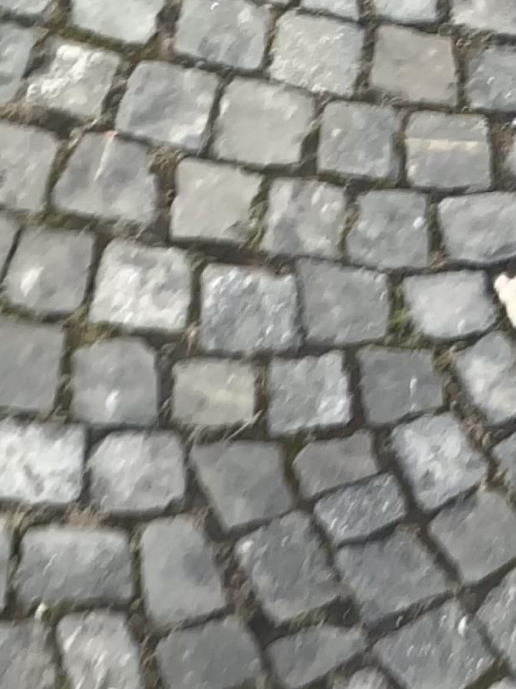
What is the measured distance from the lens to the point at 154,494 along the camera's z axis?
1.26 metres

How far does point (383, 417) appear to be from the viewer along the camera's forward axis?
51.2 inches

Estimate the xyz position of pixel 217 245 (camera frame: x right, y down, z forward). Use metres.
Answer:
(-0.04, -0.10, 1.35)

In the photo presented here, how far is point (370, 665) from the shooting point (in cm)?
121

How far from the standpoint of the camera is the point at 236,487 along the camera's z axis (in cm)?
127

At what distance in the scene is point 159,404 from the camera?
1285mm

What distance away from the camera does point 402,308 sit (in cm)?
134

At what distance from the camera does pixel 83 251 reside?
1335 millimetres

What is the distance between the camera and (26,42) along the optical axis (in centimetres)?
142

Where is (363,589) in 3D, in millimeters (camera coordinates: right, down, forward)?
(98, 227, 1240)

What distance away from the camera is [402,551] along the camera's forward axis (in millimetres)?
1254

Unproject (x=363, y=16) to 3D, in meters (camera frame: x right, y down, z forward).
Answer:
(0.12, -0.35, 1.47)
